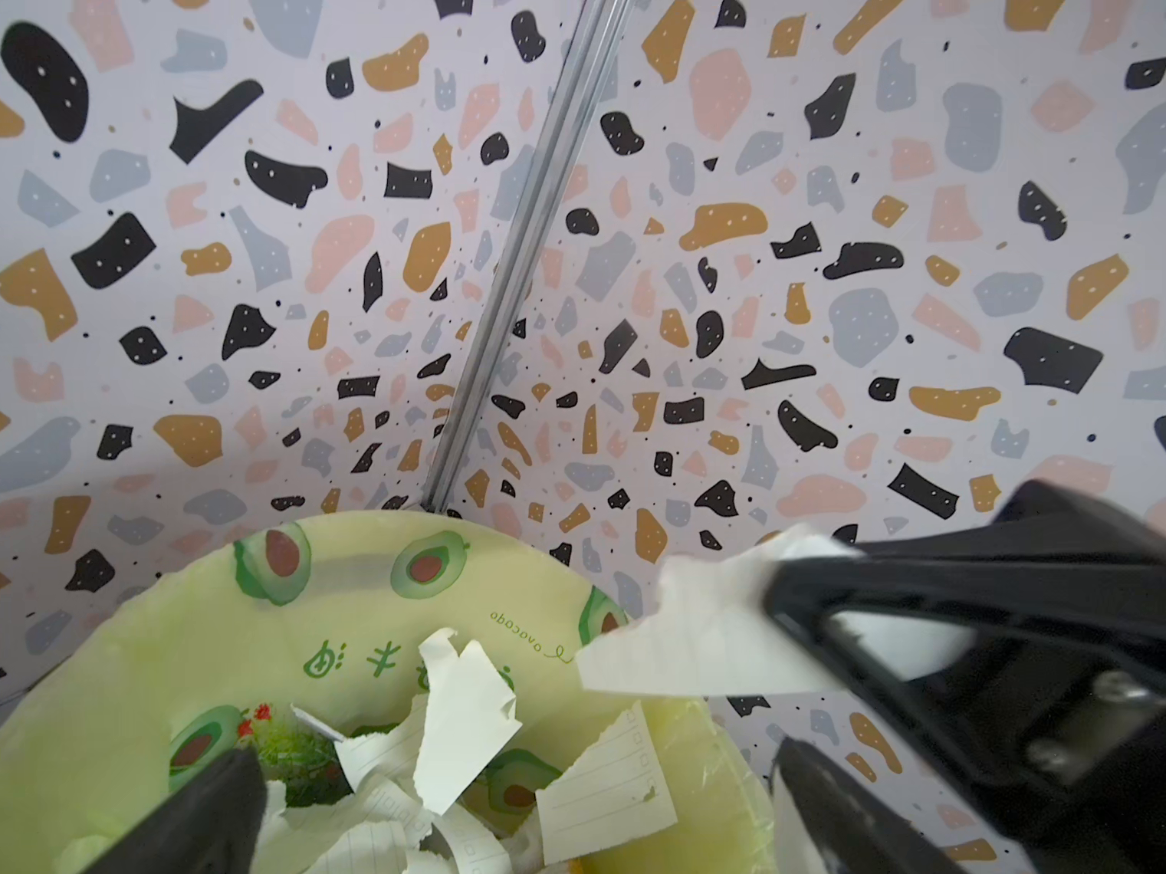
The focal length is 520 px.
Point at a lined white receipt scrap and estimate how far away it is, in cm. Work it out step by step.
Pixel: (607, 803)
Endpoints: (537, 802), (658, 762)
Span in pixels = sqrt((658 - 537)^2 + (802 - 762)^2) = 127 px
Physical span: about 6.5 cm
Depth = focal length * physical span / span in pixels = 520 * 6.5 / 127 = 26.6 cm
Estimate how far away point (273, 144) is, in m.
0.337
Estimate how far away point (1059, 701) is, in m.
0.107
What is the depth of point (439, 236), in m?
0.490
